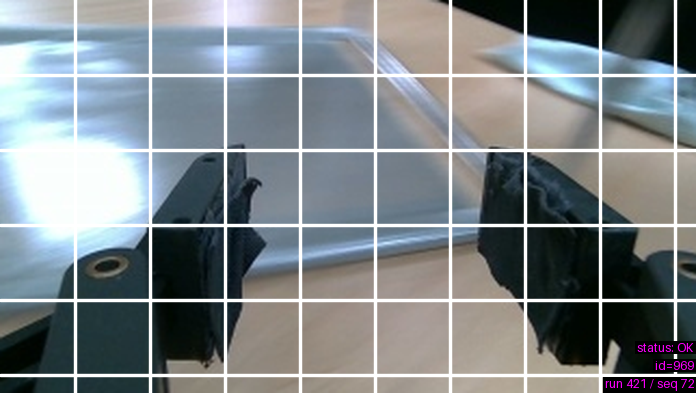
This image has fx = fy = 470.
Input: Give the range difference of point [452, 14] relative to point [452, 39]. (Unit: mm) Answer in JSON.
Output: {"result_mm": 77}
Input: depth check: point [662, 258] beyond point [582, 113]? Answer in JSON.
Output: {"result": false}
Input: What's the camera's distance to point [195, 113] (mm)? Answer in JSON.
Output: {"result_mm": 291}
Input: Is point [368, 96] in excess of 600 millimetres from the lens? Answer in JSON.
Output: {"result": false}
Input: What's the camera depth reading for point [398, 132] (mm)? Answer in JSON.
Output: {"result_mm": 314}
